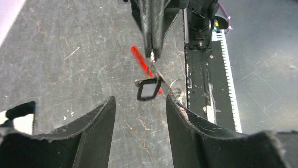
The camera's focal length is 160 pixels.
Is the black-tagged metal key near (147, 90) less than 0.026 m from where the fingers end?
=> Yes
